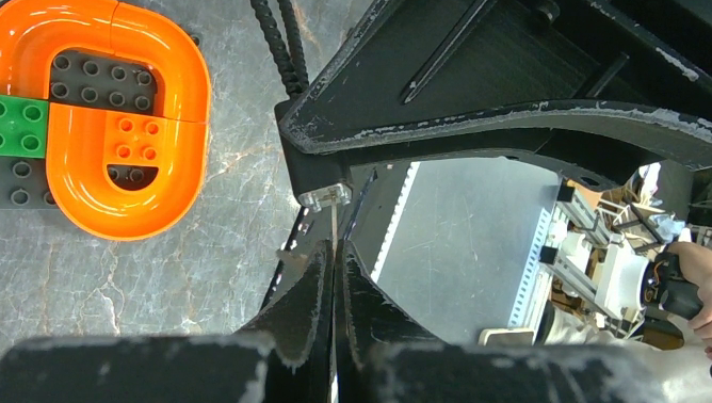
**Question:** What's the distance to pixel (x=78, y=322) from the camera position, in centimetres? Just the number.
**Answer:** 29.7

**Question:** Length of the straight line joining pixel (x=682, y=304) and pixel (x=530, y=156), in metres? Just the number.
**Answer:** 0.906

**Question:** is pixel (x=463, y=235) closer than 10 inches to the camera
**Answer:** no

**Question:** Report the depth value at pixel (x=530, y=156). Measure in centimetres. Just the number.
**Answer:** 17.5

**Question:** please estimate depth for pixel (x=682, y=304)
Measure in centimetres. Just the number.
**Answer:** 87.4

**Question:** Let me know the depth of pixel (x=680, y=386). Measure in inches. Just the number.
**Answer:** 37.2

